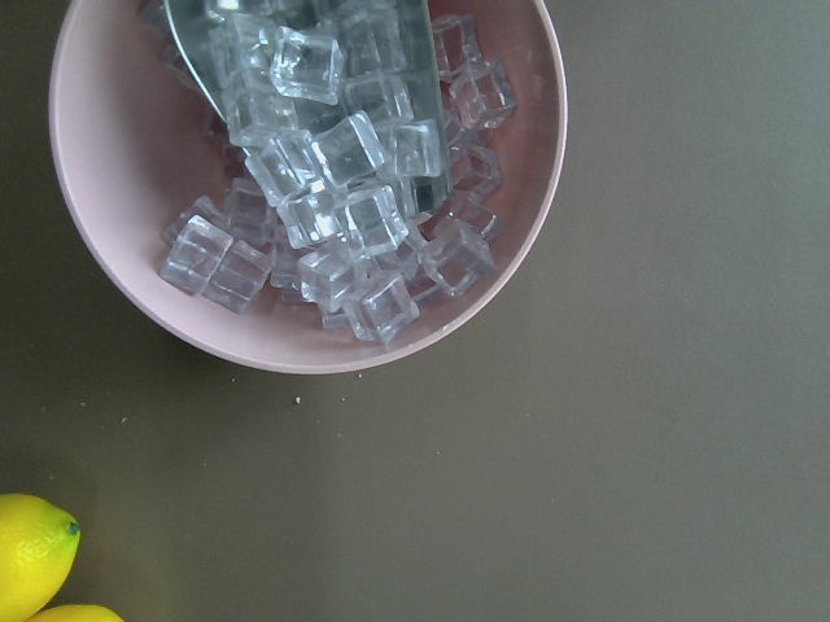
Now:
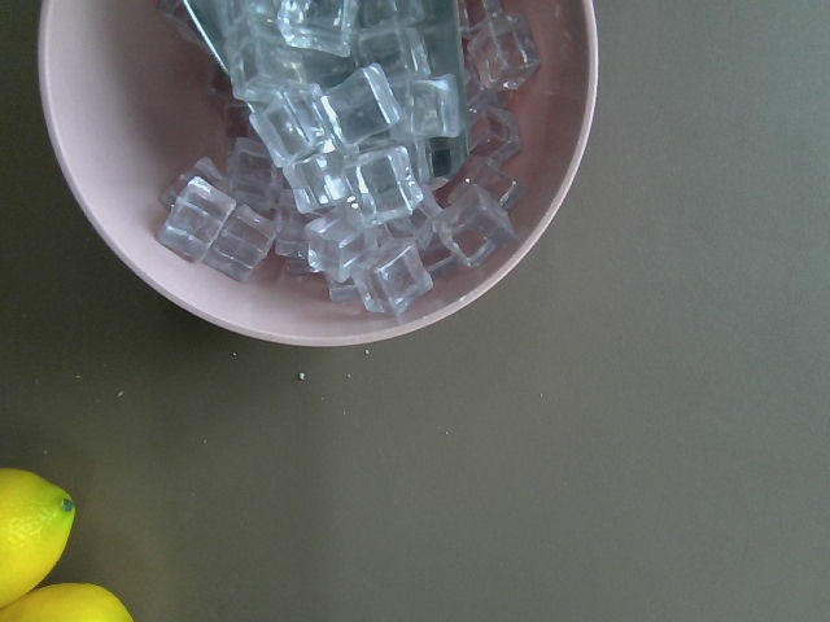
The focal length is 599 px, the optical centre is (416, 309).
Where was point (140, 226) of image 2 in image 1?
[143, 262]
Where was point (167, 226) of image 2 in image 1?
[169, 262]
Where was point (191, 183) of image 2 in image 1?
[190, 221]
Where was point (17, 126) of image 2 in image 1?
[25, 166]
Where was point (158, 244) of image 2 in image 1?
[160, 279]
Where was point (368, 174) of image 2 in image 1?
[357, 212]
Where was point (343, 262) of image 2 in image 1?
[333, 293]
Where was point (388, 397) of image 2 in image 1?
[381, 419]
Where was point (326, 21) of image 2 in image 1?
[315, 74]
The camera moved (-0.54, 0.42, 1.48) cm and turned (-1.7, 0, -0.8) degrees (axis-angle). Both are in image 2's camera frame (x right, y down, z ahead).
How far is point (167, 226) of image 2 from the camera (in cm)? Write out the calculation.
In image 1: (169, 262)
Lens distortion: small
Without the rotation = (169, 262) rotated by (1.7, 0, 0.8) degrees = (169, 241)
Parallax in y = 241 - 226 = 15 px
Pixels from centre = 241 - 309 = -68 px
Depth = (focal length * move down - pixels from centre * move ahead) / parallax = (599 * 0.42 - (-68) * 1.48) / 15 = (251.58 - (-100.64)) / 15 = 352.22 / 15 = 23.5 cm
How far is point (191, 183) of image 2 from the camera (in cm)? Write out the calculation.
In image 1: (190, 221)
Lens distortion: small
Without the rotation = (190, 221) rotated by (1.7, 0, 0.8) degrees = (190, 200)
Parallax in y = 200 - 183 = 17 px
Pixels from centre = 200 - 309 = -109 px
Depth = (focal length * move down - pixels from centre * move ahead) / parallax = (599 * 0.42 - (-109) * 1.48) / 17 = (251.58 - (-161.32)) / 17 = 412.9 / 17 = 24.3 cm
